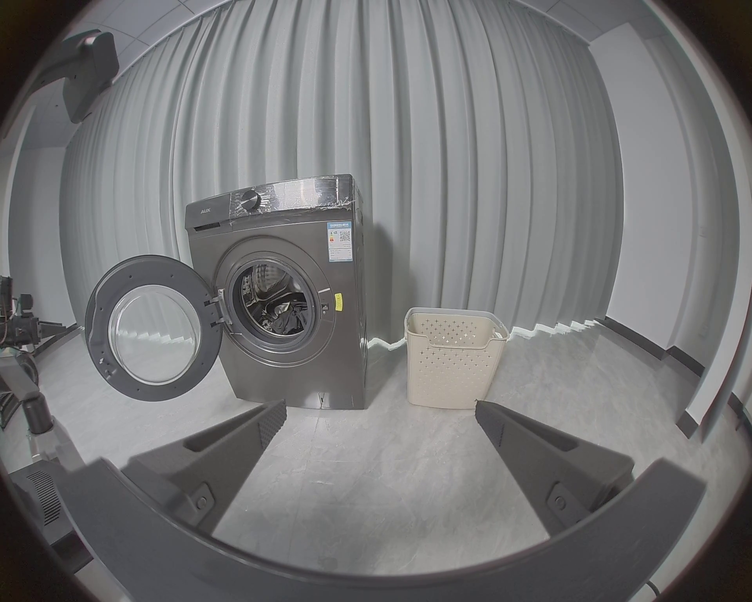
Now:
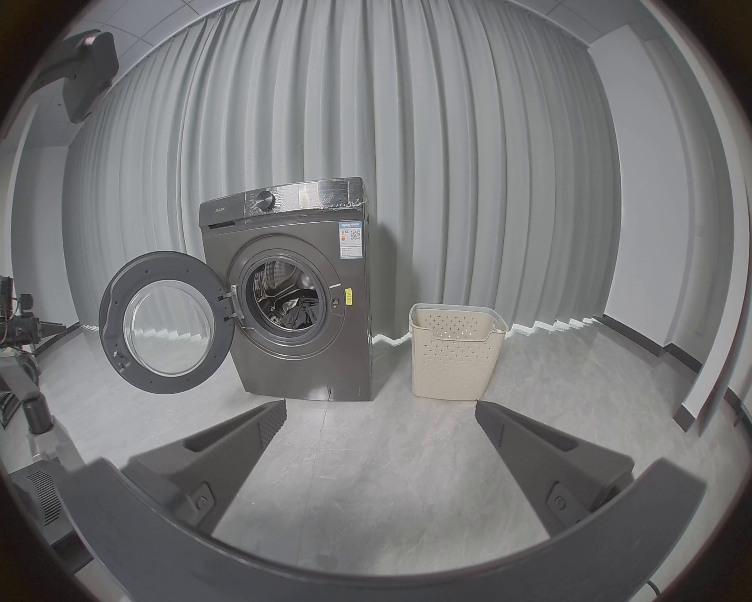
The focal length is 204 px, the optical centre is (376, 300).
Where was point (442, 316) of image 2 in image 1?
[440, 321]
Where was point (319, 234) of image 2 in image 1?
[307, 235]
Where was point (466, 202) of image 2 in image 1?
[465, 201]
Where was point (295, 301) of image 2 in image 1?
[287, 305]
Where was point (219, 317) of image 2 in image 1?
[206, 323]
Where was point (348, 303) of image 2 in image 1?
[338, 309]
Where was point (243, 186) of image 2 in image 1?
[236, 185]
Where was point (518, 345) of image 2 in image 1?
[519, 349]
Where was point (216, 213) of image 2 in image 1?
[201, 215]
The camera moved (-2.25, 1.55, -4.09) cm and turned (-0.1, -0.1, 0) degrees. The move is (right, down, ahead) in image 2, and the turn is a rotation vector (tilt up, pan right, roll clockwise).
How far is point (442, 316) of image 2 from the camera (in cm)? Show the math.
Same point in image 1: (440, 321)
Lens distortion: small
Corrected for the turn = (440, 321) rotated by (0.1, 0.1, 0) degrees = (440, 321)
Shift in y = 321 - 316 = 5 px, too small to triangulate
Depth by eye ≈ 92.6 cm
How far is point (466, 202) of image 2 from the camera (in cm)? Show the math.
Same point in image 1: (465, 201)
Lens distortion: too large to triangulate
Depth by eye ≈ 103.0 cm
